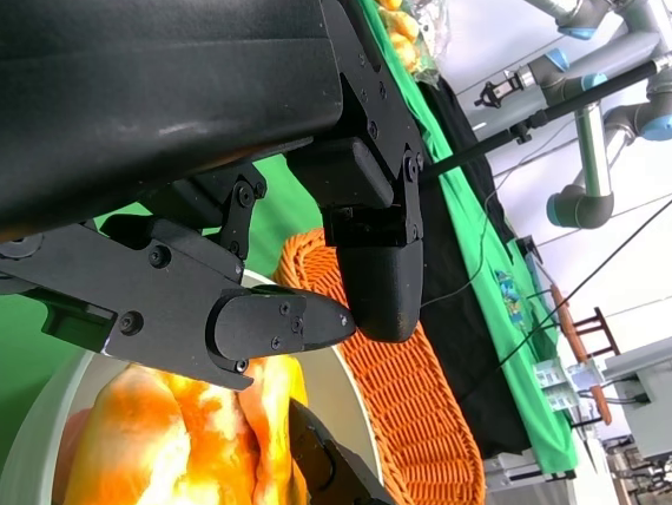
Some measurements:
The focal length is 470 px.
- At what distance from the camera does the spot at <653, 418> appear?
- 47.7 in
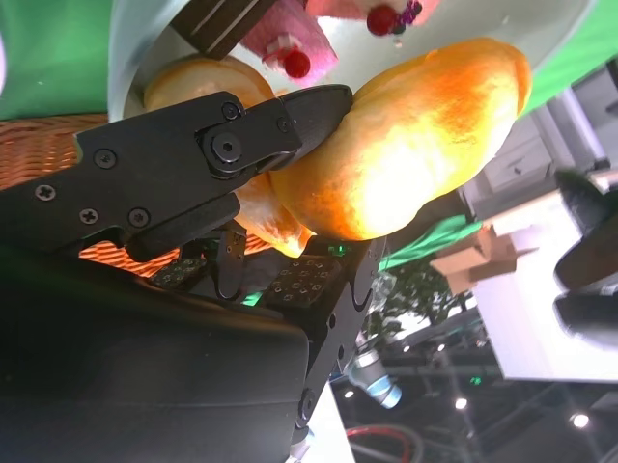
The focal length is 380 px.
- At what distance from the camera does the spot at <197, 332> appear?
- 2.4 in
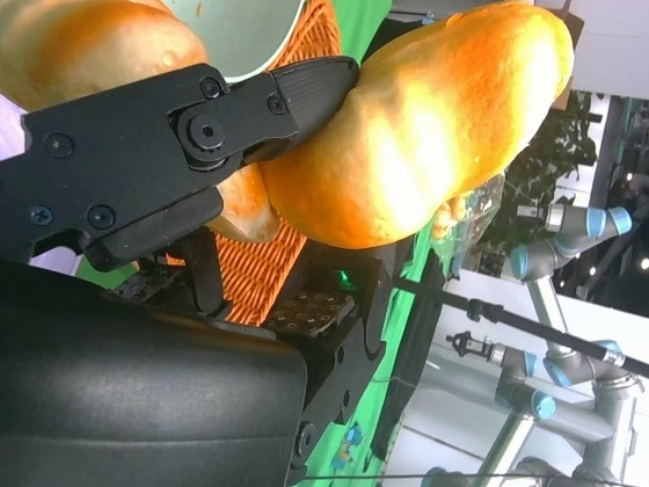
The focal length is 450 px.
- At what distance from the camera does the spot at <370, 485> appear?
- 53.4 in
